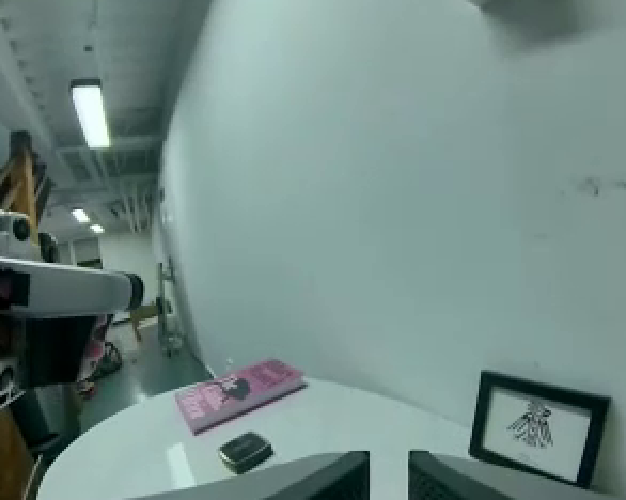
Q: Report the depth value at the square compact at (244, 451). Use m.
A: 0.414 metres
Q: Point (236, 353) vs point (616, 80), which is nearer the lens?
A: point (616, 80)
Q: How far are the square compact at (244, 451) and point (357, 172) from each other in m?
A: 0.466 metres
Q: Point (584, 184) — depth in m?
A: 0.229 metres
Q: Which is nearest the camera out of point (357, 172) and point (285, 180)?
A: point (357, 172)
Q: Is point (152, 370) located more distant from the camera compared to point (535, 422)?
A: yes
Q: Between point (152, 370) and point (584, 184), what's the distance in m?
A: 4.099 metres
